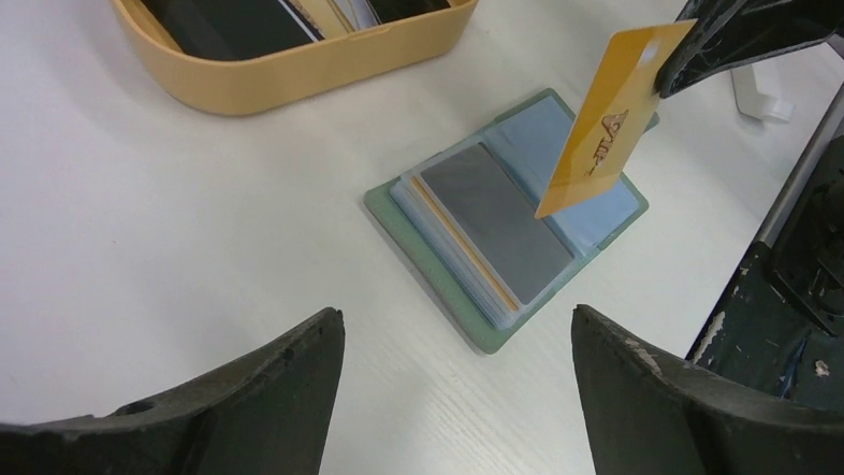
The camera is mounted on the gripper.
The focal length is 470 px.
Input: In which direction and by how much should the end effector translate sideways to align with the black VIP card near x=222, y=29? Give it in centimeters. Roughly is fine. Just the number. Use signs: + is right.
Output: -12
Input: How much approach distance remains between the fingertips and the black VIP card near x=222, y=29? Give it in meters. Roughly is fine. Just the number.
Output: 0.15
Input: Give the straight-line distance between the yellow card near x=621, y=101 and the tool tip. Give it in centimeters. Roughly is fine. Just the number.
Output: 11
